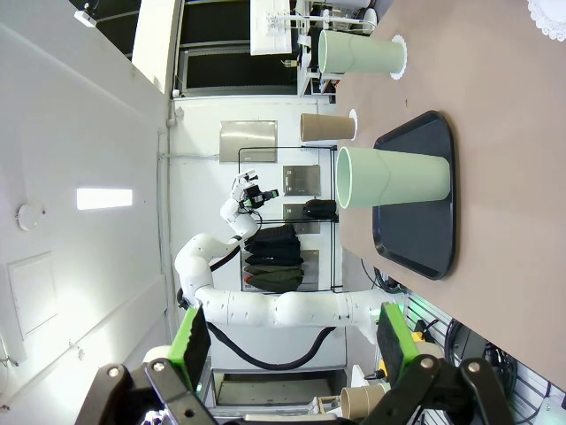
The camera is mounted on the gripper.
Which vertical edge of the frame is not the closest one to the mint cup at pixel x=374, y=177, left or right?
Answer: Left
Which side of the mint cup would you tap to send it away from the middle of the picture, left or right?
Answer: Left
